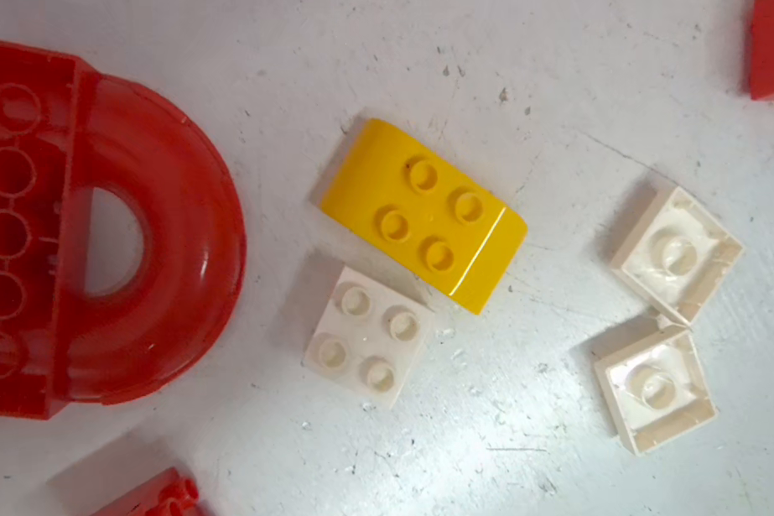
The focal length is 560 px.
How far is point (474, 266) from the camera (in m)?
0.173
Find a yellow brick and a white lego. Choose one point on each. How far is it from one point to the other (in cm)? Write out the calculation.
Yellow brick: pixel (402, 197), depth ≈ 16.6 cm
White lego: pixel (369, 341), depth ≈ 16.9 cm
Offset in the image plane ≈ 4.1 cm
Depth offset = 16.9 - 16.6 = 0.3 cm
Straight-line distance = √(offset in the image plane² + depth offset²) = √(4.1² + 0.3²) = 4.1 cm
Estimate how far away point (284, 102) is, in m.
0.178
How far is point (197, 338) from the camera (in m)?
0.175
